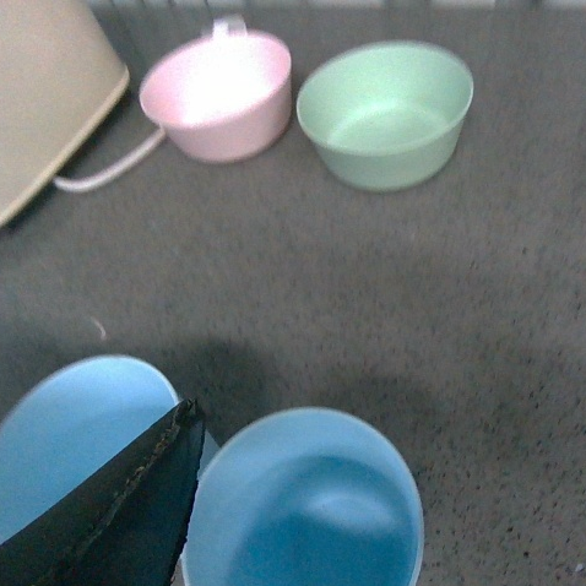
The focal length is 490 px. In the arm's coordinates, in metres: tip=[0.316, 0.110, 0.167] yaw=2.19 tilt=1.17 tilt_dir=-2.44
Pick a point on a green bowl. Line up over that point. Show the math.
Green bowl: pixel (384, 109)
Where the gripper would land: (408, 497)
Offset right in the picture ~ -0.005 m
Offset up in the picture ~ 0.310 m
Picture right, in the arm's axes = (cos(yaw), sin(yaw)) = (cos(2.19), sin(2.19)) = (-0.580, 0.814)
Picture up, in the arm's axes = (-sin(yaw), cos(yaw)) = (-0.814, -0.580)
Move = offset right * picture right + offset up * picture up = -0.005 * (-0.580, 0.814) + 0.310 * (-0.814, -0.580) = (-0.249, -0.184) m
Target = tip + move = (0.316, 0.110) + (-0.249, -0.184) = (0.067, -0.074) m
Distance to move = sqrt((-0.249)**2 + (-0.184)**2) = 0.310 m
Lined up to begin with (within 0.02 m)? 0.310 >= 0.02, so no
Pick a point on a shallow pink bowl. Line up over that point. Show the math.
Shallow pink bowl: pixel (220, 95)
Where the gripper would land: (408, 497)
Offset right in the picture ~ -0.147 m
Offset up in the picture ~ 0.353 m
Picture right, in the arm's axes = (cos(yaw), sin(yaw)) = (cos(2.19), sin(2.19)) = (-0.580, 0.814)
Picture up, in the arm's axes = (-sin(yaw), cos(yaw)) = (-0.814, -0.580)
Move = offset right * picture right + offset up * picture up = -0.147 * (-0.580, 0.814) + 0.353 * (-0.814, -0.580) = (-0.202, -0.324) m
Target = tip + move = (0.316, 0.110) + (-0.202, -0.324) = (0.114, -0.214) m
Distance to move = sqrt((-0.202)**2 + (-0.324)**2) = 0.382 m
Lined up to begin with (within 0.02 m)? 0.382 >= 0.02, so no
